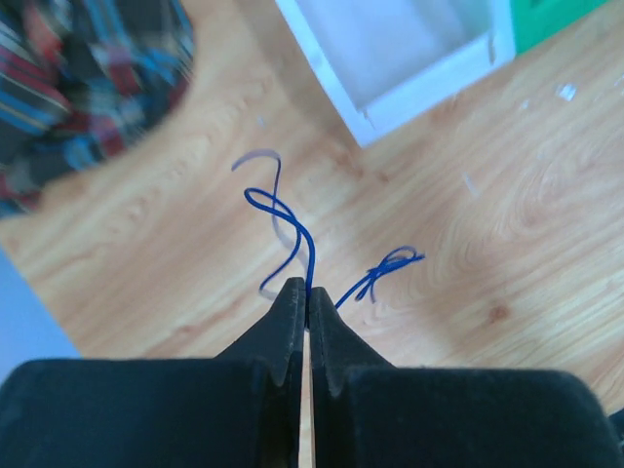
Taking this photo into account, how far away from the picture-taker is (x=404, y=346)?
35.3 cm

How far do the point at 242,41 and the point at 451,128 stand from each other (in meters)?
0.183

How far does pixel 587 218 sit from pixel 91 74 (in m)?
0.411

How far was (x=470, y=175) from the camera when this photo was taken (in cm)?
32.6

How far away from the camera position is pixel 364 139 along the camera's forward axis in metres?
0.302

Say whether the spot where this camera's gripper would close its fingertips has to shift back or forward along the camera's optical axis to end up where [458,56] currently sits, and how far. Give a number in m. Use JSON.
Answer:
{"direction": "forward", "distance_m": 0.129}

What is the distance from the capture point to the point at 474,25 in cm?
30.5

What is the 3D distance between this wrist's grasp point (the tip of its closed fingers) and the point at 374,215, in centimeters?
20.5

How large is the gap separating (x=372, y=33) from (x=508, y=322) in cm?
25.1

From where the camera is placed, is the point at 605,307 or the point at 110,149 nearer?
the point at 605,307

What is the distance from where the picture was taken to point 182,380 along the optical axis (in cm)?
3.3

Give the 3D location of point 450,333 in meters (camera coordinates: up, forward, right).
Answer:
(-0.082, 0.344, 0.114)

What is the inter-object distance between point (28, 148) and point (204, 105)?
15.6 cm

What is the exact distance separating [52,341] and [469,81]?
1.481ft

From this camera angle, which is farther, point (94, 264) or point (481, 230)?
point (94, 264)

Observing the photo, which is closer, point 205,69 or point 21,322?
point 205,69

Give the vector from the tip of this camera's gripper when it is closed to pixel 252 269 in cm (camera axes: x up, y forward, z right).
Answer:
(-1.1, 22.1, -5.1)

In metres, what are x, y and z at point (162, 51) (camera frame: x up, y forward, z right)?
(0.148, 0.339, -0.121)

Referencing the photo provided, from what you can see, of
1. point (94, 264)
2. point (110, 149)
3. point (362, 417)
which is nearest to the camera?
point (362, 417)

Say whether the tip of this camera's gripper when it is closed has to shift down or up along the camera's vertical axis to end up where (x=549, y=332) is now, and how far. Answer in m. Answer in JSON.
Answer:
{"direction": "down", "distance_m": 0.058}

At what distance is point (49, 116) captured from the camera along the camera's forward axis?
1.105 ft

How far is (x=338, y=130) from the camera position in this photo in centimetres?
34.1

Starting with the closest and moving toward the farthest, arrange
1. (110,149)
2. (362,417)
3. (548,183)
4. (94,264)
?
(362,417)
(548,183)
(110,149)
(94,264)

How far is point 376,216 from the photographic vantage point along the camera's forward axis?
0.344 m

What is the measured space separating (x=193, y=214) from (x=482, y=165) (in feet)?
0.800

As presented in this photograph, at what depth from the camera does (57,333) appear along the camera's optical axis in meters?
0.424

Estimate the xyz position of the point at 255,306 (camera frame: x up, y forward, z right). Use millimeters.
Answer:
(-64, 374, -50)
